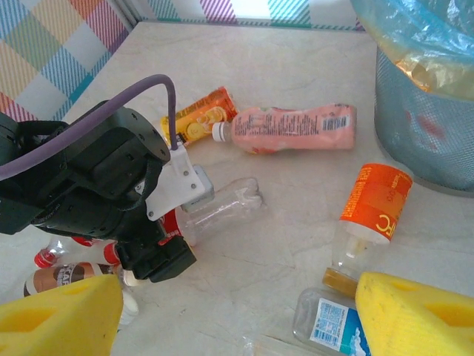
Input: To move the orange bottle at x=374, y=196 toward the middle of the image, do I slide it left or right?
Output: left
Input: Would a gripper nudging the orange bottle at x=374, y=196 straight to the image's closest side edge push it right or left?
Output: right
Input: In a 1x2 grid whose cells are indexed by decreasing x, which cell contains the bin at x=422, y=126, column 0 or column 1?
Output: column 0
